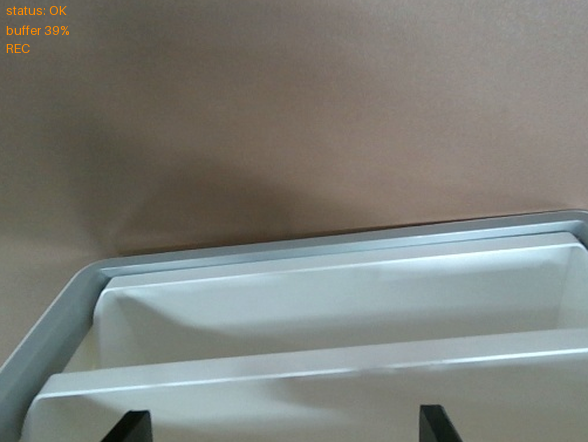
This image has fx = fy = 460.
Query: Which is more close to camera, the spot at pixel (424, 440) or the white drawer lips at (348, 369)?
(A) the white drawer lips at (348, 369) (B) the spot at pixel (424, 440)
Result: (B)
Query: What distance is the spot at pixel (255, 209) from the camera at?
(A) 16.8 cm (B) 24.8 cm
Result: (B)
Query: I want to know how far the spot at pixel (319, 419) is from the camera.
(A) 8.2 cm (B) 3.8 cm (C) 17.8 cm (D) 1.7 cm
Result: (C)
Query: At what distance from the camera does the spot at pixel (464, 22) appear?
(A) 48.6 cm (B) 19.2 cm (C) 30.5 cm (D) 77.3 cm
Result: (B)
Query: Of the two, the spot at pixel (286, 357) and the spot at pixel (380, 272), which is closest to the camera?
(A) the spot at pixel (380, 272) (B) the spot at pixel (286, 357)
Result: (B)
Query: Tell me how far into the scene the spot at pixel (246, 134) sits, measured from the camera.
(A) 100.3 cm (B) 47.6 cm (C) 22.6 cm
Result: (C)
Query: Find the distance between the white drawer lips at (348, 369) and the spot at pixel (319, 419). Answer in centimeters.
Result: 2.8 cm.
